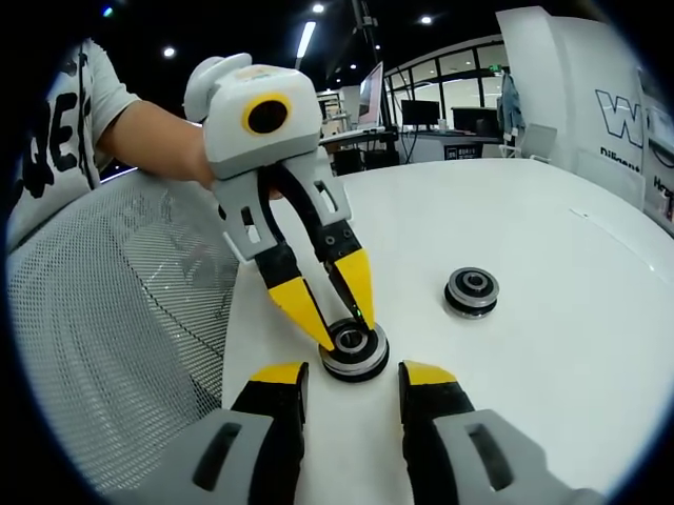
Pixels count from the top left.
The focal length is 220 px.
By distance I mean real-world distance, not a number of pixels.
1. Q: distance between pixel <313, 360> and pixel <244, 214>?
10 cm
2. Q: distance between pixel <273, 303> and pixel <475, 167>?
62 cm
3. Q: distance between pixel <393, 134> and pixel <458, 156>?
154 cm
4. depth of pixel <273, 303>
19 cm
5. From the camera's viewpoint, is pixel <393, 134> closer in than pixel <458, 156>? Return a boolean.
True
